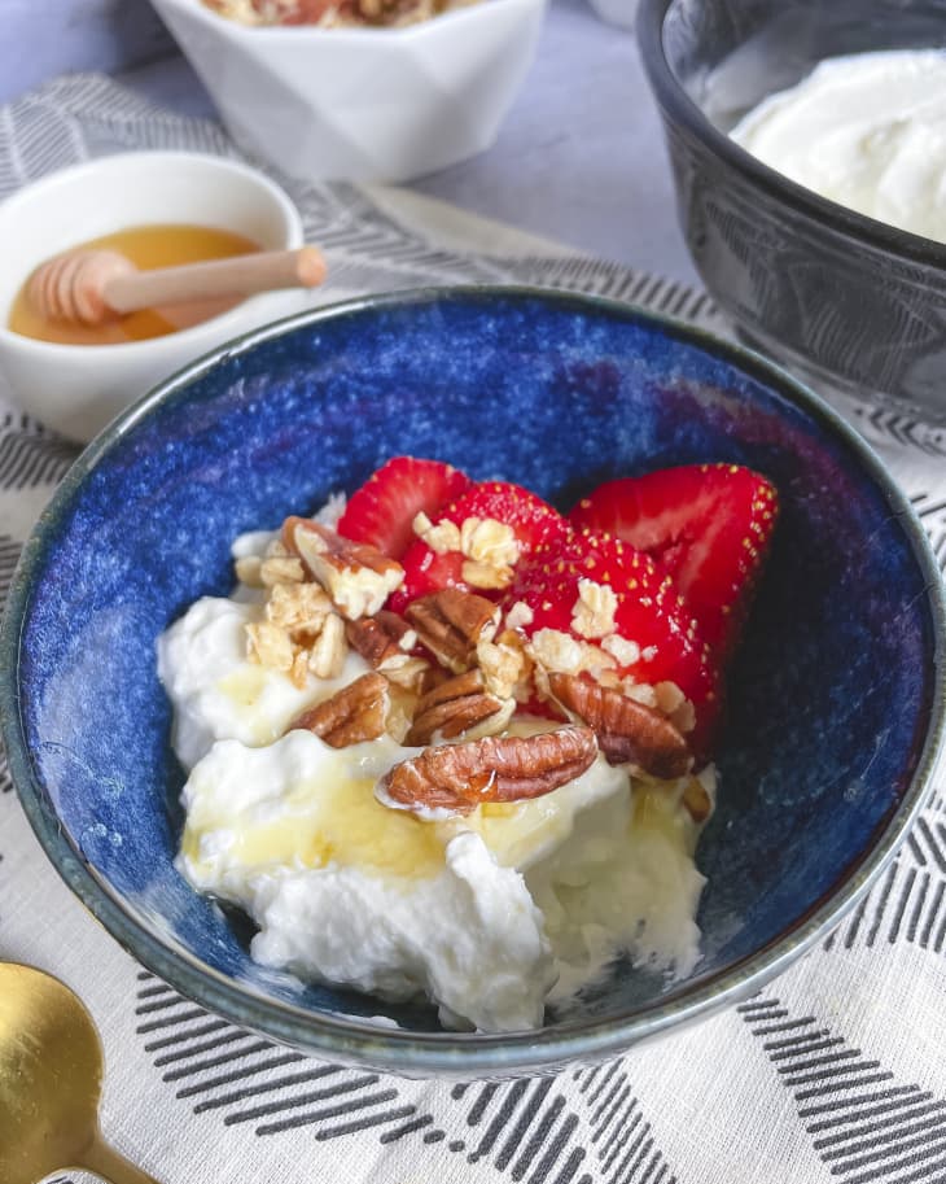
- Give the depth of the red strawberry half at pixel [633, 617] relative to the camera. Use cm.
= 28.1
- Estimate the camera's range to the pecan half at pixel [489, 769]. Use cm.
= 26.3
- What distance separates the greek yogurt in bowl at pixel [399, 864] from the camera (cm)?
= 25.6
